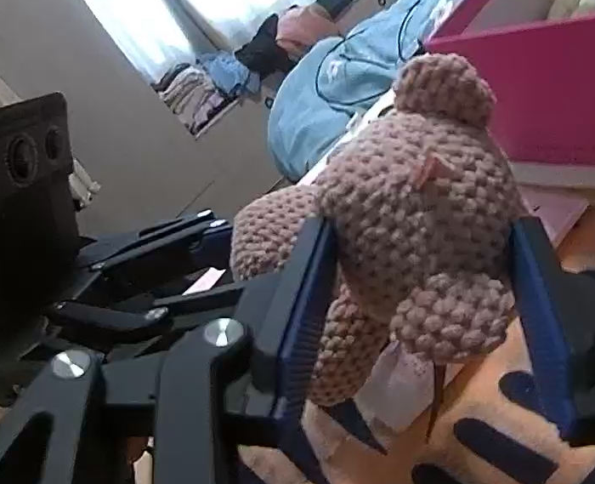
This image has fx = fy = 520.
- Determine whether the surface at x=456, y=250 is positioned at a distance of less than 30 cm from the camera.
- yes
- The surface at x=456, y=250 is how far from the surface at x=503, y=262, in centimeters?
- roughly 1.2 cm
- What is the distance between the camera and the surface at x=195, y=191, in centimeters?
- roughly 225.5 cm
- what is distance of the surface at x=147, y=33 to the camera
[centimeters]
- roughly 226.5 cm
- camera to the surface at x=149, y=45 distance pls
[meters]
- roughly 2.286 m
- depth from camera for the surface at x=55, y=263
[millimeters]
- roughly 219 mm
